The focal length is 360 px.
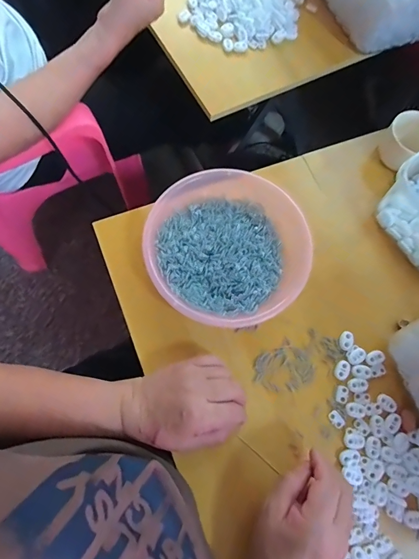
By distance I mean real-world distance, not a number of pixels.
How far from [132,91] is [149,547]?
31.60 inches

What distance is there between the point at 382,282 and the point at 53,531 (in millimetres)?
427

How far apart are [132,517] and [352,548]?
0.786ft

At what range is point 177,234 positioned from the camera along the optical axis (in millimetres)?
421

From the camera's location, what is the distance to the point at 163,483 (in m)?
0.301

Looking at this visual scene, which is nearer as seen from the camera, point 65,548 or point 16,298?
point 65,548

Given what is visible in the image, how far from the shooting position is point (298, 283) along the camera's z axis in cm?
39.9

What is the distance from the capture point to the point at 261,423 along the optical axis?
1.267 feet

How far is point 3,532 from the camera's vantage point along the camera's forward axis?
0.186 meters

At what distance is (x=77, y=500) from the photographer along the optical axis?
22.5cm

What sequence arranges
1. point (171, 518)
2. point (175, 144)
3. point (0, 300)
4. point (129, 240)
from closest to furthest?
point (171, 518) < point (129, 240) < point (175, 144) < point (0, 300)

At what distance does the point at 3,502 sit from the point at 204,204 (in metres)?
0.347

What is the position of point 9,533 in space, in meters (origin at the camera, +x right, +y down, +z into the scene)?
(-0.104, 0.133, 0.187)

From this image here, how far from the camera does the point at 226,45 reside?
544mm

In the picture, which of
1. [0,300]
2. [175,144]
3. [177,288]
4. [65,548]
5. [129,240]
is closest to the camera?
[65,548]

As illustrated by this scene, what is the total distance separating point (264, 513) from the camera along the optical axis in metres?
0.325

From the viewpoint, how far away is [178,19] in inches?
22.02

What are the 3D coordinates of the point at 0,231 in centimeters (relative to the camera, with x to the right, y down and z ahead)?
(-44.0, -10.1, 75.3)

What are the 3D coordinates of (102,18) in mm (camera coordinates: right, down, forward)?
(-150, -364, 499)

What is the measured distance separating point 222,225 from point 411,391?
0.916 ft

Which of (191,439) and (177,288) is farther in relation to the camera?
(177,288)

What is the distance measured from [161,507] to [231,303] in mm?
204

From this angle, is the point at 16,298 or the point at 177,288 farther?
the point at 16,298
